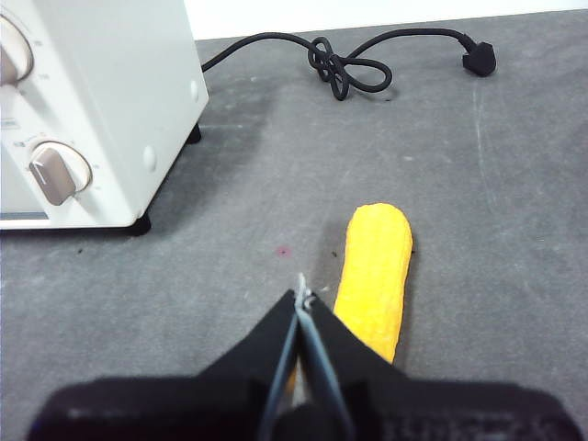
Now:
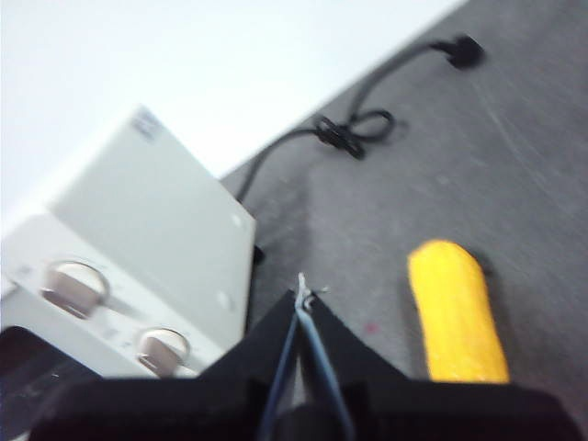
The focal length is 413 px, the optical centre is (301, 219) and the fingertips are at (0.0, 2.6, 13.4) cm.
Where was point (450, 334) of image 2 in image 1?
[368, 285]
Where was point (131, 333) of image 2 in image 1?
[32, 135]
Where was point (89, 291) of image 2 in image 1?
[8, 63]
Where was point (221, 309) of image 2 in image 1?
[142, 164]
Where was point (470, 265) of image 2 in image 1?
[409, 238]
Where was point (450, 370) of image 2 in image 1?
[355, 315]
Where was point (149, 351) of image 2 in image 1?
[45, 162]
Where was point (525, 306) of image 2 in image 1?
[431, 292]
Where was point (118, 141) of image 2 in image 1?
out of view
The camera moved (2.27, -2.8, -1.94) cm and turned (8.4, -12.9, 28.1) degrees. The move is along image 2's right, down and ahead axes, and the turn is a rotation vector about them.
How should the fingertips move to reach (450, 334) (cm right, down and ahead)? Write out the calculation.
Match in image 1: (368, 285)
Lens distortion: small
Corrected for the turn = (368, 285) rotated by (-8.4, 12.9, -28.1) degrees = (511, 286)
Shift in x = 511 - 450 = 61 px
Pixels from centre = 511 - 301 = 210 px
Depth = (focal length * move right - pixels from centre * move ahead) / shift = (413 * 2.27 - 210 * (-1.94)) / 61 = (937.51 - (-407.4)) / 61 = 1344.91 / 61 = 22.0 cm
Right of the camera = (x - centre x) * depth / focal length = (450 - 301) * 22.0 / 413 = 7.9 cm
Down from the camera = (y - centre y) * depth / focal length = (334 - 219) * 22.0 / 413 = 6.1 cm
Offset = (right, down, depth) - fingertips = (7.9, 6.1, 22.0) - (0.0, 2.6, 13.4) = (7.9, 3.5, 8.6) cm
Between the fingers? no
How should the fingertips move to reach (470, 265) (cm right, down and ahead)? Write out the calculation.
Match in image 1: (409, 238)
Lens distortion: small
Corrected for the turn = (409, 238) rotated by (-8.4, 12.9, -28.1) degrees = (525, 219)
Shift in x = 525 - 470 = 55 px
Pixels from centre = 525 - 301 = 224 px
Depth = (focal length * move right - pixels from centre * move ahead) / shift = (413 * 2.27 - 224 * (-1.94)) / 55 = (937.51 - (-434.56)) / 55 = 1372.07 / 55 = 24.9 cm
Right of the camera = (x - centre x) * depth / focal length = (470 - 301) * 24.9 / 413 = 10.2 cm
Down from the camera = (y - centre y) * depth / focal length = (265 - 219) * 24.9 / 413 = 2.8 cm
Offset = (right, down, depth) - fingertips = (10.2, 2.8, 24.9) - (0.0, 2.6, 13.4) = (10.2, 0.2, 11.5) cm
Between the fingers? no
